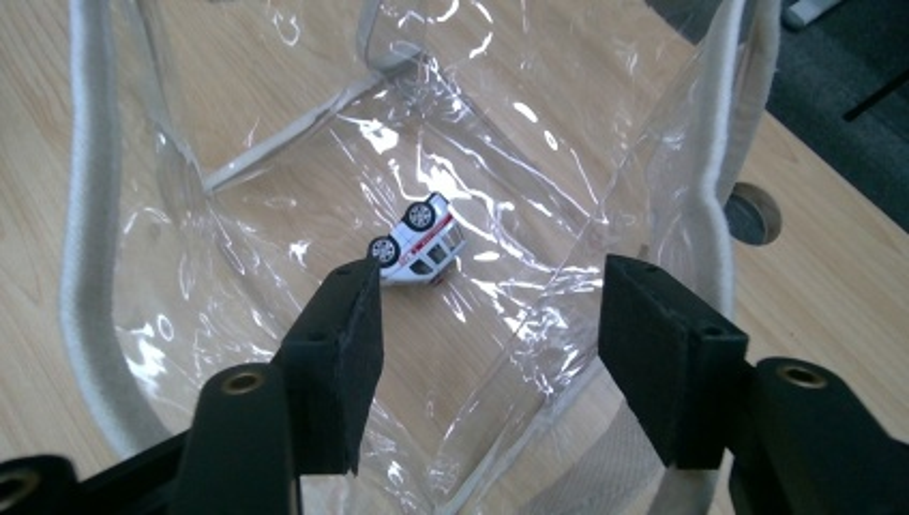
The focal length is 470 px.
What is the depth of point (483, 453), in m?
0.26
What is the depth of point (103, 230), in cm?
8.7
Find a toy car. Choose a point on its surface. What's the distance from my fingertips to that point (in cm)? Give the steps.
Where the fingertips would meet: pixel (490, 284), depth ≈ 11.2 cm
Toy car: pixel (421, 247), depth ≈ 25.0 cm
Ahead = object depth − fingertip depth = 25.0 − 11.2 = 13.8 cm
Right of the fingertips ≈ -2.6 cm
Down from the fingertips ≈ -1.1 cm
Total distance = √(ahead² + right² + down²) = √(13.8² + (-2.6)² + (-1.1)²) = 14.1 cm
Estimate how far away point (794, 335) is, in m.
0.30
